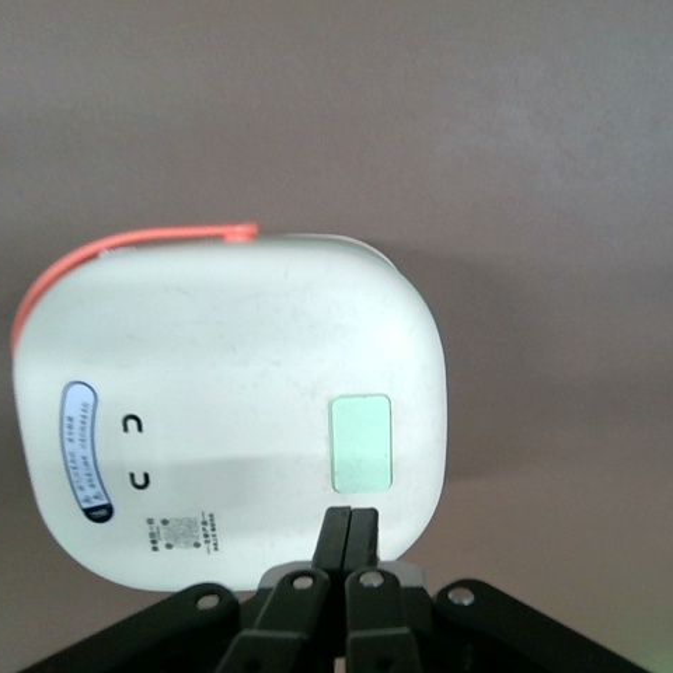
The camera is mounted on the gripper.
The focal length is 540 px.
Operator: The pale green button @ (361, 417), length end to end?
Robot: 4.3 cm
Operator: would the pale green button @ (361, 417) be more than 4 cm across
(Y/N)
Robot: N
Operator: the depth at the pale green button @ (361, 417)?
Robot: 22.7 cm
